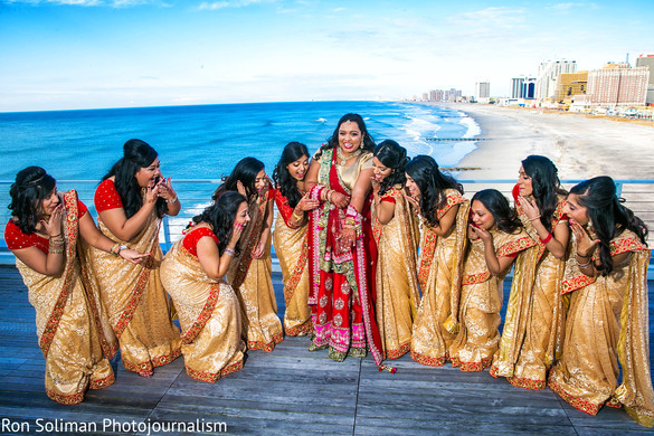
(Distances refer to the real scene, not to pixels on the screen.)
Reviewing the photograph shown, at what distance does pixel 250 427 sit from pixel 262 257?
4.34 feet

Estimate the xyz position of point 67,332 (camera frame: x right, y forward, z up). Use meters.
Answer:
(-1.74, 3.07, -0.77)

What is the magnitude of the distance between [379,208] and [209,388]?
1.73m

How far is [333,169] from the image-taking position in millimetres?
3358

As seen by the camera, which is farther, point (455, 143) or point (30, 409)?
point (455, 143)

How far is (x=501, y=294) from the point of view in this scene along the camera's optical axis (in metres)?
3.34

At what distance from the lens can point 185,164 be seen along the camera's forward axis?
33504 millimetres

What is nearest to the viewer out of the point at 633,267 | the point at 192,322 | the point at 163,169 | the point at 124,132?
the point at 633,267

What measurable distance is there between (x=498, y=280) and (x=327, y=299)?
1.25 m

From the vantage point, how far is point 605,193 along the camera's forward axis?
2.55 m

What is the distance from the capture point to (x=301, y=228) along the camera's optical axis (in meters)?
3.74

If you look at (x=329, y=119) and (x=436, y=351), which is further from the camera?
(x=329, y=119)

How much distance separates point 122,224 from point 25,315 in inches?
85.3

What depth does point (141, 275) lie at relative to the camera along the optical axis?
3359mm

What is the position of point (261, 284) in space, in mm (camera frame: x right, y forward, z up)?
(-535, 3729, -540)

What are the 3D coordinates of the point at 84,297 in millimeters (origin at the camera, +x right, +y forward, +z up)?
(-1647, 3116, -543)

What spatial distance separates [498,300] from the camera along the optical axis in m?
3.28

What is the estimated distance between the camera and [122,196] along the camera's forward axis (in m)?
3.15

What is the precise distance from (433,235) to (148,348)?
7.50 ft

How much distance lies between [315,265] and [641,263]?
2.10 m

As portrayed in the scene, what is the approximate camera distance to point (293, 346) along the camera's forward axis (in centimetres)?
373

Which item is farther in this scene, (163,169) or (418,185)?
(163,169)

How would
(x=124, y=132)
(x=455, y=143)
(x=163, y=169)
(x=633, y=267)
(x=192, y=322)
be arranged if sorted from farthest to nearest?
(x=124, y=132) → (x=455, y=143) → (x=163, y=169) → (x=192, y=322) → (x=633, y=267)
